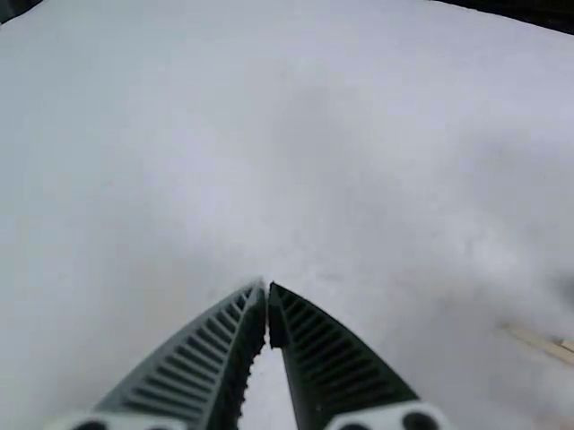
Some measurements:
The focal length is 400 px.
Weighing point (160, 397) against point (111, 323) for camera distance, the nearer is point (160, 397).
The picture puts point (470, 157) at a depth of 28.8 centimetres.
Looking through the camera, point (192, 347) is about 9.7 centimetres away.
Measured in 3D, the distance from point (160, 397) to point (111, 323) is 16.5 centimetres.
